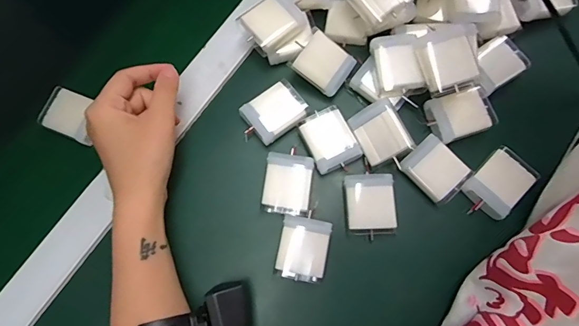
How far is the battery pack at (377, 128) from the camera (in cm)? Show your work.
Endpoints: (372, 103), (401, 156)
True size ≈ 5.3 cm
Size in pixels = √((401 - 372)² + (156 - 103)²) = 60 px
Focal length ≈ 400 px
Distance = focal length · true size / size in pixels = 400 · 5.3 / 60 = 35.3 cm
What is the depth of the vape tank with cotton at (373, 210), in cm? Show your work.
Endpoints: (371, 173), (371, 240)
True size ≈ 5.8 cm
Size in pixels = 240 - 173 = 67 px
Distance = focal length · true size / size in pixels = 400 · 5.8 / 67 = 34.6 cm
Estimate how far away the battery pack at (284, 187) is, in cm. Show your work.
Endpoints: (292, 154), (283, 214)
True size ≈ 5.3 cm
Size in pixels = √((292 - 283)² + (214 - 154)²) = 61 px
Distance = focal length · true size / size in pixels = 400 · 5.3 / 61 = 34.8 cm
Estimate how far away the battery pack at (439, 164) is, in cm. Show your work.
Endpoints: (414, 149), (458, 191)
True size ≈ 5.4 cm
Size in pixels = √((458 - 414)² + (191 - 149)²) = 61 px
Distance = focal length · true size / size in pixels = 400 · 5.4 / 61 = 35.4 cm
